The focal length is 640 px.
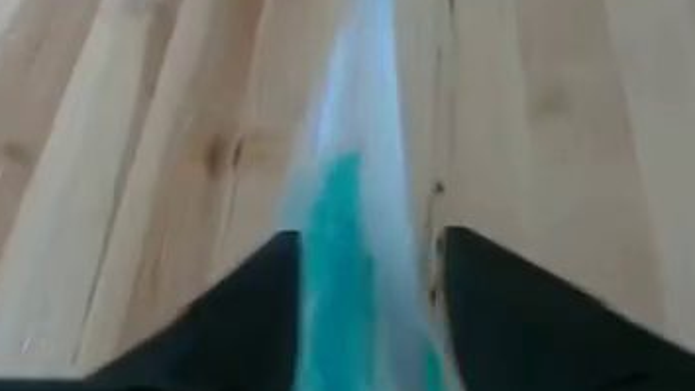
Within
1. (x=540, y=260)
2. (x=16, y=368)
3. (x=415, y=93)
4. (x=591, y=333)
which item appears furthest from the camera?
(x=415, y=93)

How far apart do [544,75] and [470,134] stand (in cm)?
5.4

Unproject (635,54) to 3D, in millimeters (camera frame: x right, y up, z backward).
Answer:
(143, 71, -321)

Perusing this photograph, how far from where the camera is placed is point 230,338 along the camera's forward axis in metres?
0.067

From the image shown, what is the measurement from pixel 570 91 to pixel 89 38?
243 mm

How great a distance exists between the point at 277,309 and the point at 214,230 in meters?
0.196

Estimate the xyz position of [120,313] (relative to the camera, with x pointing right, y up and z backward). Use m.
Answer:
(-0.090, -0.046, -0.250)

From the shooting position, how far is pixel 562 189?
0.284 meters

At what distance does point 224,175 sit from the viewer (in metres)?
0.281

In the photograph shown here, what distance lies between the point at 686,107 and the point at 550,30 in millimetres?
73

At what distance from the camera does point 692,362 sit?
6.6cm

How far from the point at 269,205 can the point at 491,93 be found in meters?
0.120

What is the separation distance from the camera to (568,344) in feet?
0.223

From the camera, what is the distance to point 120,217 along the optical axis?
0.269 meters

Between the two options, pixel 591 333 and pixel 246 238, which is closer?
pixel 591 333

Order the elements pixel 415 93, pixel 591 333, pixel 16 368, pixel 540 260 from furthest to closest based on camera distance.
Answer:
pixel 415 93 > pixel 540 260 > pixel 16 368 > pixel 591 333

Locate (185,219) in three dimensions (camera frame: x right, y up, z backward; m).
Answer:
(-0.069, -0.010, -0.270)

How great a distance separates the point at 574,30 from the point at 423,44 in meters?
0.079

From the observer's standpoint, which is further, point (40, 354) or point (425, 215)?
point (425, 215)

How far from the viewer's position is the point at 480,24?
0.328m

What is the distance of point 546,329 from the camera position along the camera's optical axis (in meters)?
0.071

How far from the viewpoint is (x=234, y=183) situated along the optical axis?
27.9cm
